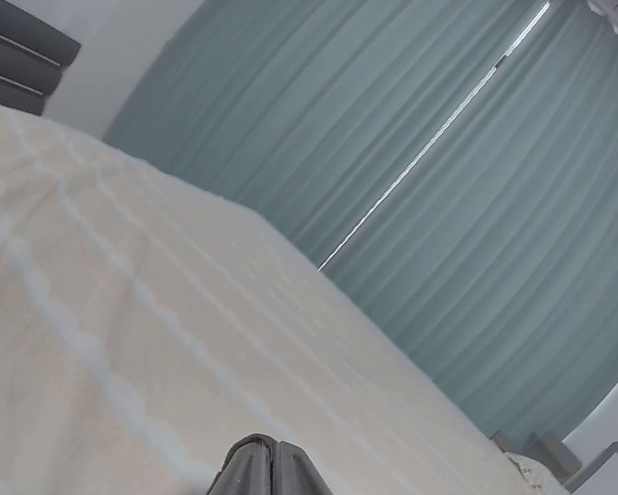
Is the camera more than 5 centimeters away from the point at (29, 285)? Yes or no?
Yes.
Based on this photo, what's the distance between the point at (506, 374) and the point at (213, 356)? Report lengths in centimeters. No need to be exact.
Approximately 160 centimeters.
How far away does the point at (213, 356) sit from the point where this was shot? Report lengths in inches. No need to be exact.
Approximately 7 inches.
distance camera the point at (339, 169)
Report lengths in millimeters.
Approximately 1427 millimeters.
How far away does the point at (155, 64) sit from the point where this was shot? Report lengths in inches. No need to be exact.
Approximately 63 inches.
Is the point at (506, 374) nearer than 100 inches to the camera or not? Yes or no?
Yes.
